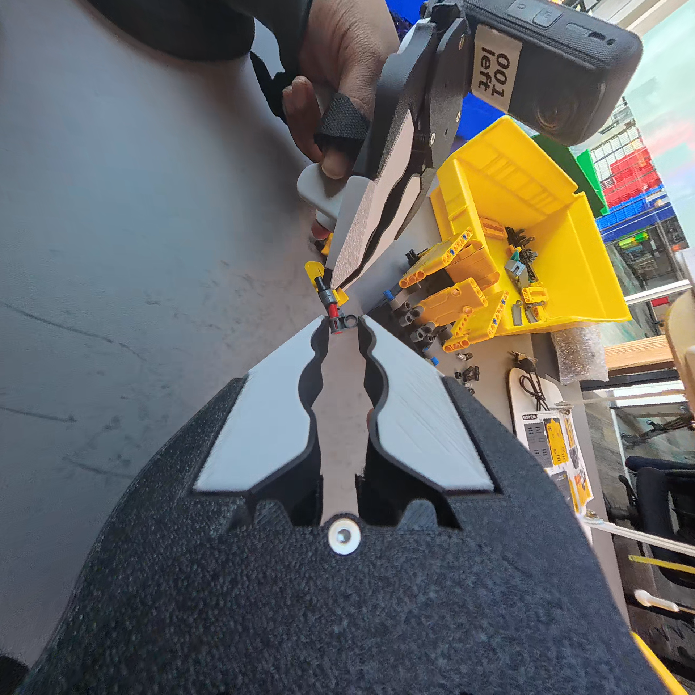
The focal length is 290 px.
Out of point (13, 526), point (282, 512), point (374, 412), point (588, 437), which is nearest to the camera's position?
point (282, 512)

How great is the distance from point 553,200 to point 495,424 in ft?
1.719

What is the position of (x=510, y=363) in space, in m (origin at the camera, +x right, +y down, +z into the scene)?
(0.215, 0.021, 0.385)

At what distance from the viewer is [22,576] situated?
105 millimetres

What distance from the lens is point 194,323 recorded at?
16.2 cm

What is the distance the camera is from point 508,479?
0.213 feet

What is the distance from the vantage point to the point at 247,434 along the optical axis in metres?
0.075

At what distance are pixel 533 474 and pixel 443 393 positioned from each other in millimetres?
30

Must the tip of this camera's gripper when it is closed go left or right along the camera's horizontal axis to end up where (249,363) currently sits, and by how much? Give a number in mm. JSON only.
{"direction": "left", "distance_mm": 59}

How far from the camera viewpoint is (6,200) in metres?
0.128

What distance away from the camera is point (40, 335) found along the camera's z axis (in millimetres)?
123

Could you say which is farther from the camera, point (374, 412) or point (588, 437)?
point (588, 437)

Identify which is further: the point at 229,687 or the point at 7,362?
the point at 7,362

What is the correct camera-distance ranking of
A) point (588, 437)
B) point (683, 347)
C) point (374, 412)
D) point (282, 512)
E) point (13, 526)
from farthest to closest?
point (588, 437)
point (683, 347)
point (13, 526)
point (374, 412)
point (282, 512)

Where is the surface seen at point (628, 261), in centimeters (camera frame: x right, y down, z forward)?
(389.7, -119.2, 404.3)

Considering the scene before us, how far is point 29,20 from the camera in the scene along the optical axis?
0.494 feet

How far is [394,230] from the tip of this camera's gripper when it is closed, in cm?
8.3

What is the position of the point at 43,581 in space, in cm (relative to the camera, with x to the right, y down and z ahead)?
(-11.2, 8.6, 10.7)

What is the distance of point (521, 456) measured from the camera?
0.070m

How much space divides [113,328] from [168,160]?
0.111m

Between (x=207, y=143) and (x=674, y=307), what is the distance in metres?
0.428

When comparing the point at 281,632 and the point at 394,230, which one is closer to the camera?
the point at 281,632

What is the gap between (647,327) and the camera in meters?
4.303

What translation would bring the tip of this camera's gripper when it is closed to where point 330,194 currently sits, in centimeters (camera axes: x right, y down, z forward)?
(-1.0, -7.5, 1.8)

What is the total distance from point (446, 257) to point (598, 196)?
59.2 centimetres

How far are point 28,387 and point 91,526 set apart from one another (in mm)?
62

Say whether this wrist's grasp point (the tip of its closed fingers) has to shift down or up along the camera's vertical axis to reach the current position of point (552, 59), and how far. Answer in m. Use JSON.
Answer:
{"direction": "up", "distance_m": 0.123}
